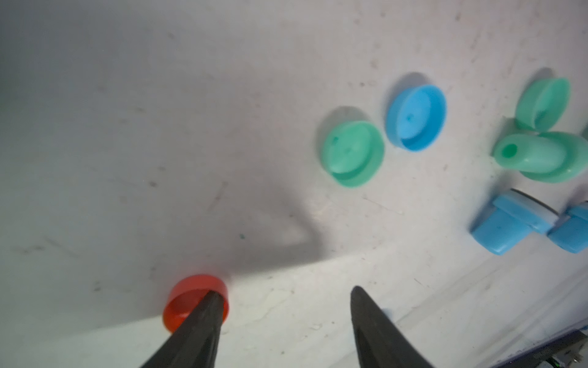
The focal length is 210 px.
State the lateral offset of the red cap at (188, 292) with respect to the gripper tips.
left 0.043 m

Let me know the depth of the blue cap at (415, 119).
0.095 m

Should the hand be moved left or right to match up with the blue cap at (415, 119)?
right

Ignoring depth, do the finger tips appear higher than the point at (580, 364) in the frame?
yes

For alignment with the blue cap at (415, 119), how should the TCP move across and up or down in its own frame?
right 0.058 m; up 0.069 m

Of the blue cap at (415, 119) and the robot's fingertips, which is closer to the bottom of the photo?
the robot's fingertips

